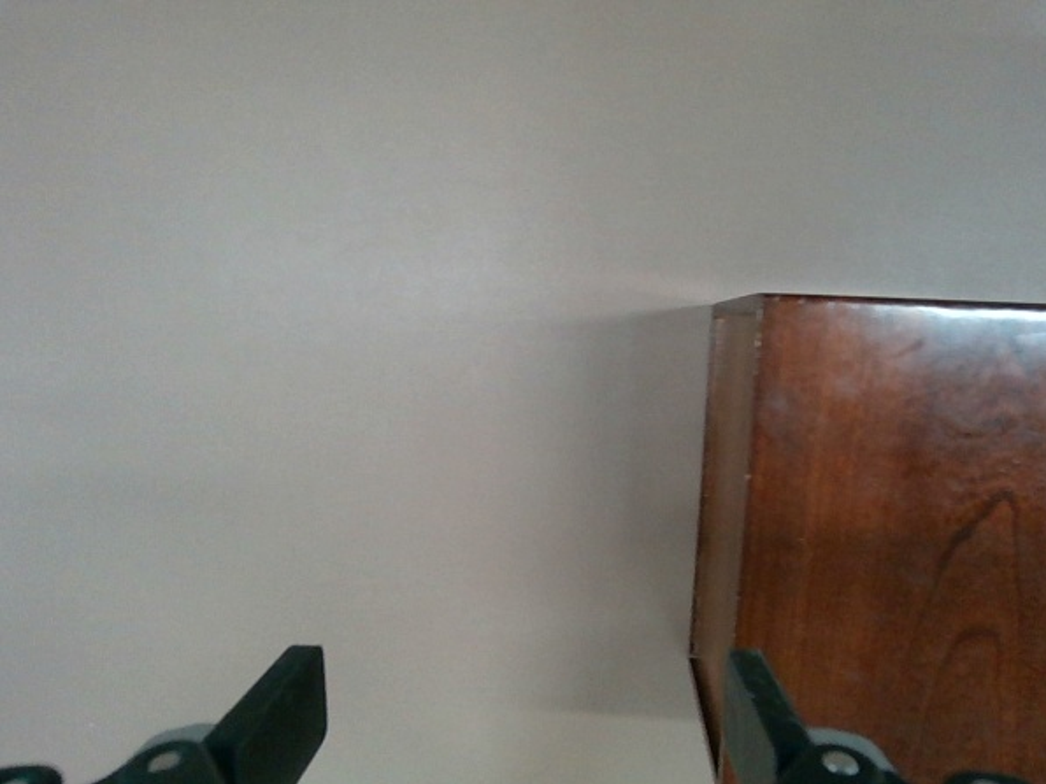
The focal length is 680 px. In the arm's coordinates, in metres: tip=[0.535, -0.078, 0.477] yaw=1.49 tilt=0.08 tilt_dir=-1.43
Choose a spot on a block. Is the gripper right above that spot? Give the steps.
Block: pixel (909, 521)
Going straight down, the gripper lands at: (596, 439)
Gap right in the picture ≈ 0.203 m
Gap up in the picture ≈ -0.028 m
Picture right, in the arm's axes = (cos(yaw), sin(yaw)) = (cos(1.49), sin(1.49)) = (0.081, 0.997)
Picture up, in the arm's axes = (-sin(yaw), cos(yaw)) = (-0.997, 0.081)
Move = gap right · picture right + gap up · picture up = 0.203 · (0.081, 0.997) + (-0.028) · (-0.997, 0.081) = (0.044, 0.200) m
Goal = tip + move = (0.535, -0.078) + (0.044, 0.200) = (0.579, 0.122) m
Length of the move = √(0.044² + 0.200²) = 0.205 m
Lined up (within 0.02 m)? 0.205 ≥ 0.02, so no
